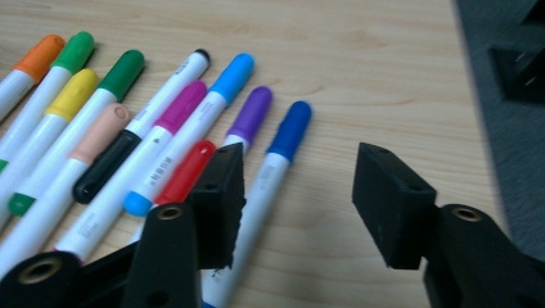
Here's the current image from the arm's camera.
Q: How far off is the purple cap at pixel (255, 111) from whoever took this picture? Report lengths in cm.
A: 18 cm.
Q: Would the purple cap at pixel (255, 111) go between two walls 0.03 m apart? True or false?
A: true
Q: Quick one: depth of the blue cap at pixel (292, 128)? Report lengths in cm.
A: Around 17 cm.
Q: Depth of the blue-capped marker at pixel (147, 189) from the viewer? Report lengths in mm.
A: About 149 mm from the camera.
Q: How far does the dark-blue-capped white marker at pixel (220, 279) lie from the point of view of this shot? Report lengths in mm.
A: That's 123 mm.
